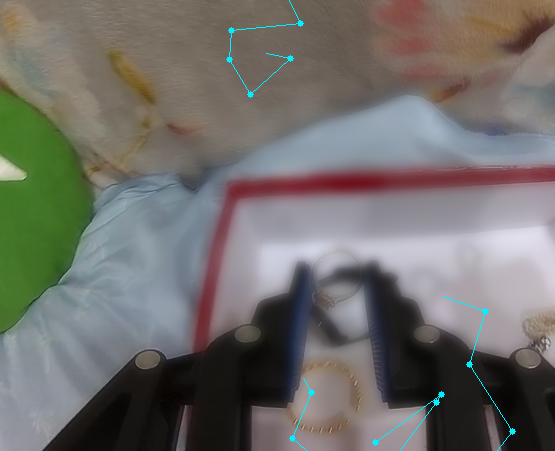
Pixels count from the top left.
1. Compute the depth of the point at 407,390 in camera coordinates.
About 67 mm
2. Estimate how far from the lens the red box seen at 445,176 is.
About 217 mm
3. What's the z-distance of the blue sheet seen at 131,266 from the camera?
About 325 mm
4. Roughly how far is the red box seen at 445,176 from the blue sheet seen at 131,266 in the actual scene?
About 306 mm
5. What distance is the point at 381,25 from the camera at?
About 212 mm
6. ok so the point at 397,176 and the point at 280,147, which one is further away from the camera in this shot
The point at 280,147
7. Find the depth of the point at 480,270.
About 253 mm
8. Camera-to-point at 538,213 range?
About 239 mm
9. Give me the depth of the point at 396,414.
About 211 mm
